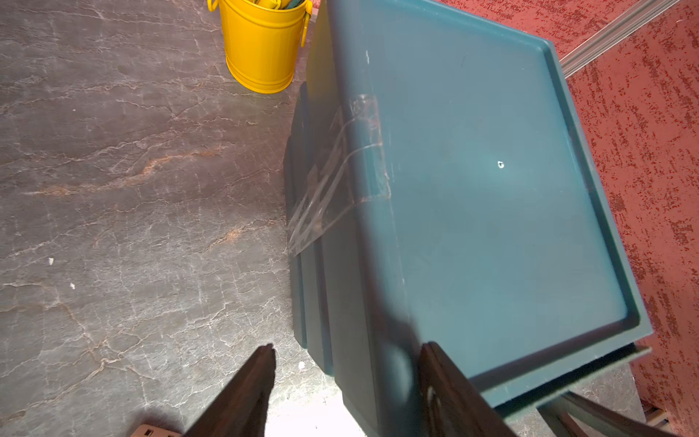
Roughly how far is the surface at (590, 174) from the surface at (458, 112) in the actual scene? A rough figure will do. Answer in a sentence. I get 4 inches.
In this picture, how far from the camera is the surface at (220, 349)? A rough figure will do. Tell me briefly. 10 inches or so.
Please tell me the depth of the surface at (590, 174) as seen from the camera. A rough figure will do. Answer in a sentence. It's roughly 7 inches from the lens.
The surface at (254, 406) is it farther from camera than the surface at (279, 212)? no
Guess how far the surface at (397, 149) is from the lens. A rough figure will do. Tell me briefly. 5 inches, roughly.
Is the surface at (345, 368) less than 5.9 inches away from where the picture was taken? yes
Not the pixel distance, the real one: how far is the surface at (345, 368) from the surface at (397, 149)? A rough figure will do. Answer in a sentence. My estimate is 4 inches.
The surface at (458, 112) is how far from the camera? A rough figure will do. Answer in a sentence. The camera is 6 inches from the surface at (458, 112).
